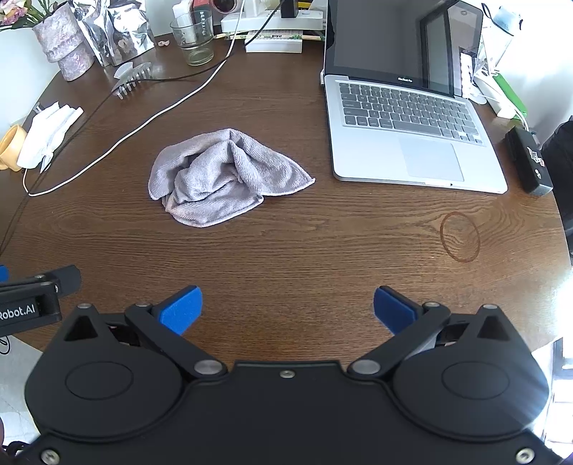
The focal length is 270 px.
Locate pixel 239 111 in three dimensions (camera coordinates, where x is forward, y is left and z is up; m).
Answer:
(0.397, 0.083, 0.207)

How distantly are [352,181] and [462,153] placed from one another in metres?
0.207

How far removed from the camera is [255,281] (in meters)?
0.303

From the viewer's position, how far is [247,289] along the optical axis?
300 millimetres

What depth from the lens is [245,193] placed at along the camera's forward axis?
33.7 centimetres

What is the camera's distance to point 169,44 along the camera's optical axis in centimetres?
49.4

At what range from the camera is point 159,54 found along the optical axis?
18.79 inches

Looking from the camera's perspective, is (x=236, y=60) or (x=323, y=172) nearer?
(x=323, y=172)

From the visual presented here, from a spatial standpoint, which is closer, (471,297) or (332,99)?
(471,297)

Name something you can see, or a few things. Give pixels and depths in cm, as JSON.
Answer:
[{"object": "open laptop", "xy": [412, 118], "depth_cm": 37.5}]

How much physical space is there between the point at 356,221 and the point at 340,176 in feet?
0.207

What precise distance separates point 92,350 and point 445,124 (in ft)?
1.668

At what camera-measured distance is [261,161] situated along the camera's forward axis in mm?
328

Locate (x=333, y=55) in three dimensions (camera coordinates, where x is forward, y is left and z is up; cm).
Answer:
(36.7, -7.3, 30.3)

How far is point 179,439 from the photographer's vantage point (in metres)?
0.033

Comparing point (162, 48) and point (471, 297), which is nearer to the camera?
point (471, 297)

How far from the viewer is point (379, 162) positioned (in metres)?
0.345

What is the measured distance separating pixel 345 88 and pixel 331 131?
0.109 metres
